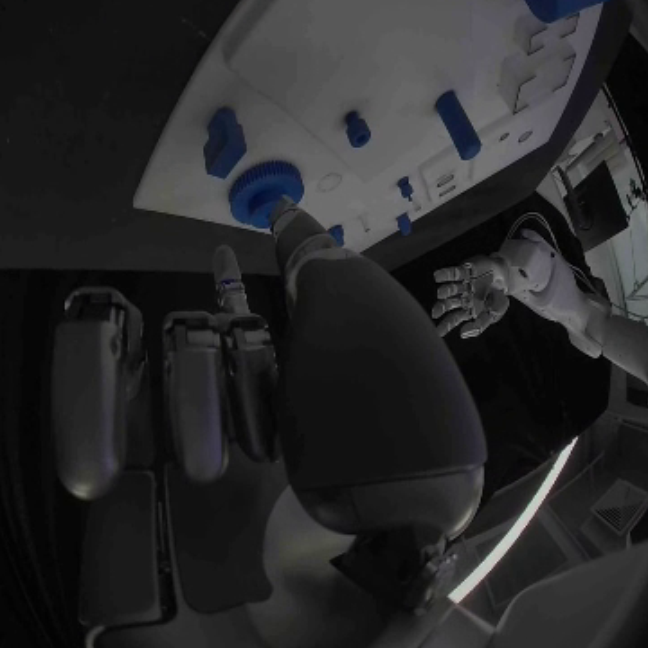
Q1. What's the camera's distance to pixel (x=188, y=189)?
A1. 13.4 centimeters

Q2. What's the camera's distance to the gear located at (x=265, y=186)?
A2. 15.1 centimeters

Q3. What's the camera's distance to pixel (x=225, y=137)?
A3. 9.1 centimeters

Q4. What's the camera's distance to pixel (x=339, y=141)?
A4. 13.3 centimeters

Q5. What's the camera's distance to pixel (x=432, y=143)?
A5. 19.3 centimeters

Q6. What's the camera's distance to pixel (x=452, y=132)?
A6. 12.3 centimeters

